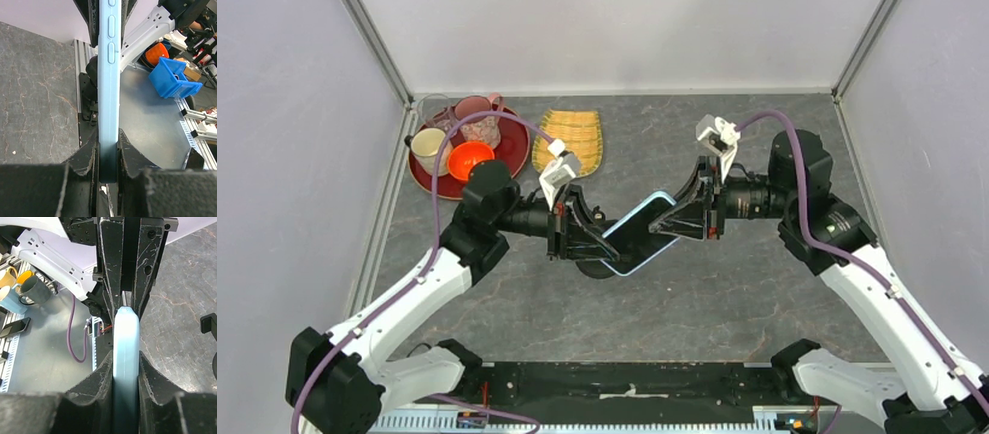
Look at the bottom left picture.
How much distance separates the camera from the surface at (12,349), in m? 0.841 meters
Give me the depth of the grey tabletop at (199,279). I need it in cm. 57.1 centimeters
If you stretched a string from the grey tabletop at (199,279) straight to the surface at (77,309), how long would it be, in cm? 42.4 centimeters
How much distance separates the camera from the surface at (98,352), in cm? 61.6 centimeters
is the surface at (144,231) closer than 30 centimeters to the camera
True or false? true
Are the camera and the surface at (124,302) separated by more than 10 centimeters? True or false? true
